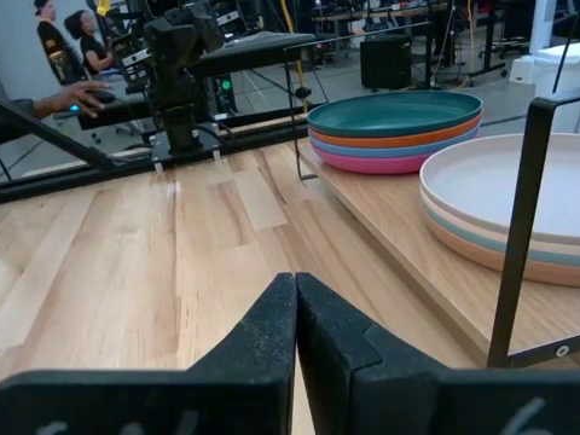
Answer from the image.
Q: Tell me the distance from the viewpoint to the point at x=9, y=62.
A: roughly 402.5 centimetres
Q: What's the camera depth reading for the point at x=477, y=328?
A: roughly 24.1 centimetres
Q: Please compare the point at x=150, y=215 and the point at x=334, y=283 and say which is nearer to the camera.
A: the point at x=334, y=283
